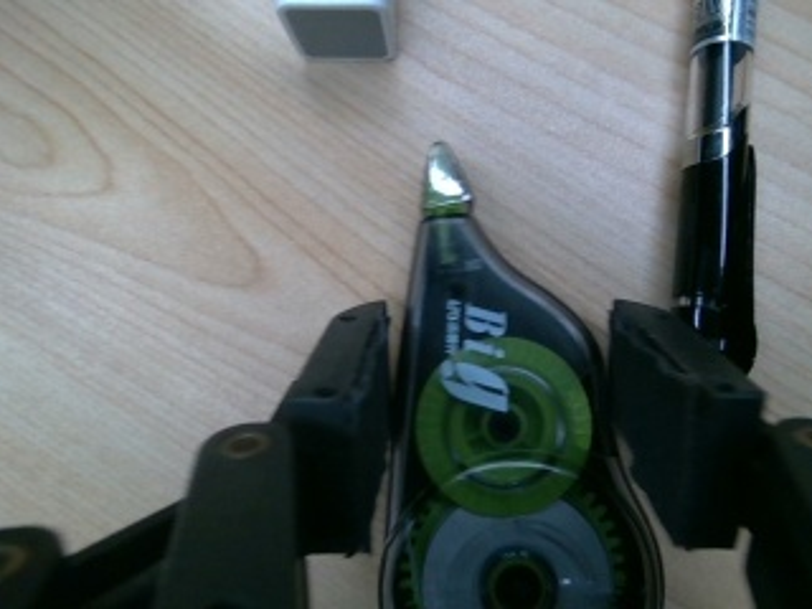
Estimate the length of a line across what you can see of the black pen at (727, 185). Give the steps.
Real size ~ 1.3 cm
Endpoints: (683, 185), (754, 185)
Size in pixels = 754 - 683 = 71 px
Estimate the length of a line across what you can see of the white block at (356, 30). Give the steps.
Real size ~ 2.0 cm
Endpoints: (288, 30), (397, 30)
Size in pixels = 397 - 288 = 109 px
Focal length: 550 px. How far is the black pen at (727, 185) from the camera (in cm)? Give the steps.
Depth = focal length * real size / size in pixels = 550 * 1.3 / 71 = 10.1 cm
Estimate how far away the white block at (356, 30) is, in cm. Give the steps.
Depth = focal length * real size / size in pixels = 550 * 2.0 / 109 = 10.1 cm
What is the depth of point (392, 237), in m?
0.113
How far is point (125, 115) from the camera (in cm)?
11.4
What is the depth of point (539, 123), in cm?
11.5
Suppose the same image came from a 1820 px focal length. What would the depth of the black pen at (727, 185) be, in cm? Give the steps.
Depth = focal length * real size / size in pixels = 1820 * 1.3 / 71 = 33.3 cm
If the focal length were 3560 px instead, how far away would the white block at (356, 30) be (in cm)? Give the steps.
Depth = focal length * real size / size in pixels = 3560 * 2.0 / 109 = 65.3 cm
